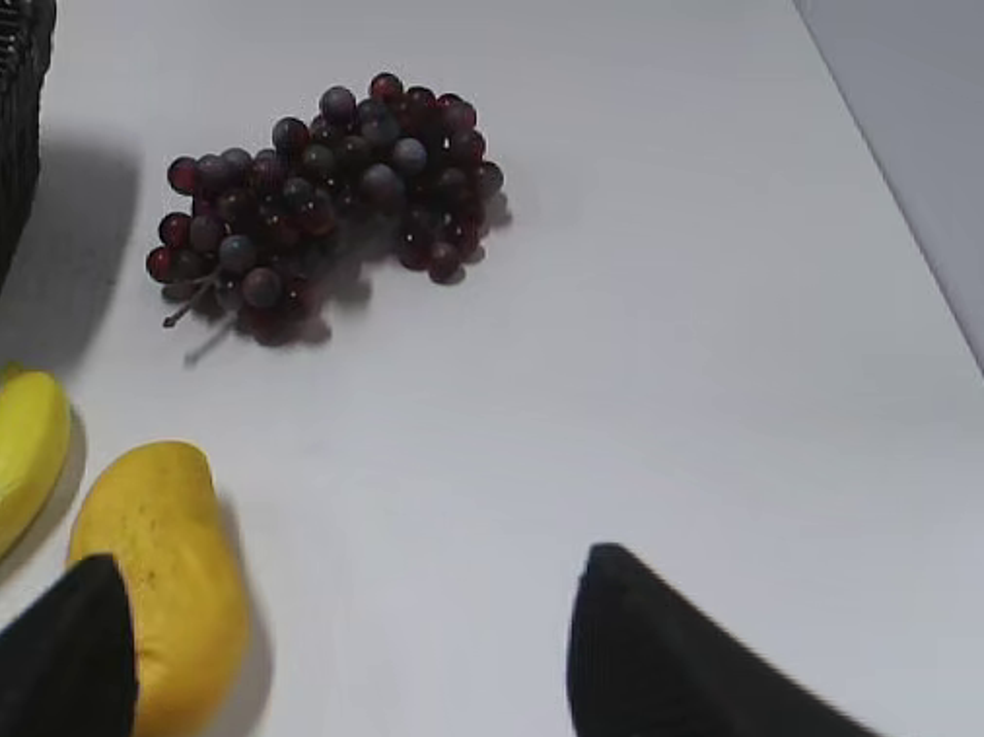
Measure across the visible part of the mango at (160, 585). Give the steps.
Physical size ≈ 9.8 cm
Endpoints: (119, 457), (206, 723)
Apparent size = √((206 - 119)² + (723 - 457)²) = 280 px
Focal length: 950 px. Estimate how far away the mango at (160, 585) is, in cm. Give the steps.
Distance from the camera = focal length · physical size / apparent size = 950 · 9.8 / 280 = 33.2 cm
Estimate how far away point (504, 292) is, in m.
0.439
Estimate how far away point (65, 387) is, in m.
0.406
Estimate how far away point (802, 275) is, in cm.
44.6
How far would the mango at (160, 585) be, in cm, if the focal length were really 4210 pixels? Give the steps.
Distance from the camera = focal length · physical size / apparent size = 4210 · 9.8 / 280 = 147.3 cm
